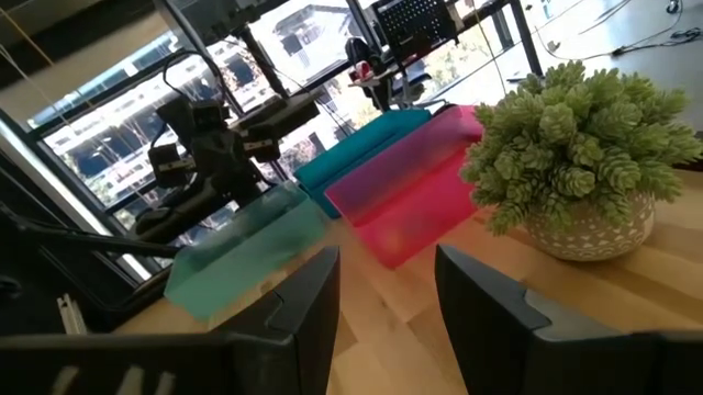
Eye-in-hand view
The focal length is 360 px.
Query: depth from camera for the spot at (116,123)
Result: About 116.6 inches from the camera.
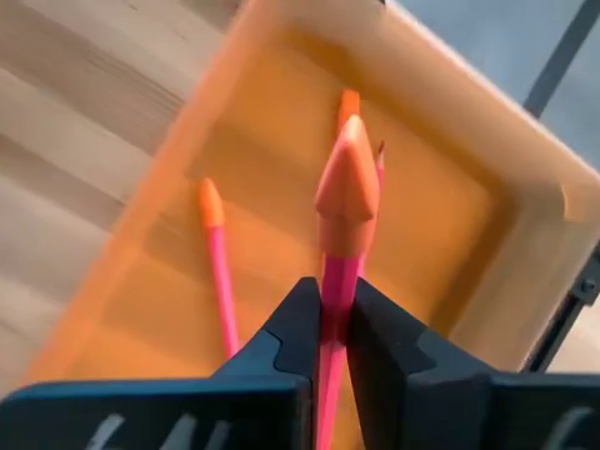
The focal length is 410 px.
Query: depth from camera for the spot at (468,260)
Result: About 9.8 inches from the camera.
